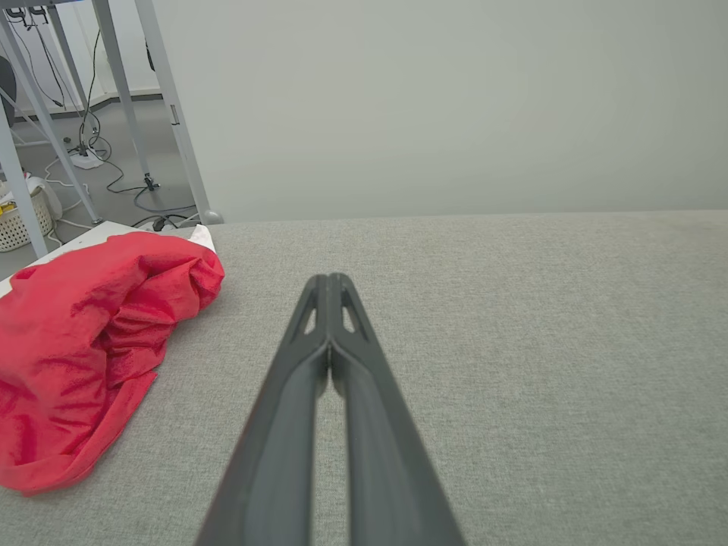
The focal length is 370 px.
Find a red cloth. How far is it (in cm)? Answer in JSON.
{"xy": [67, 355], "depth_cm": 21.3}
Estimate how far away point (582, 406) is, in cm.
21.9
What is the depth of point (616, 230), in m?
0.369
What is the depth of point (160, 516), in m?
0.197
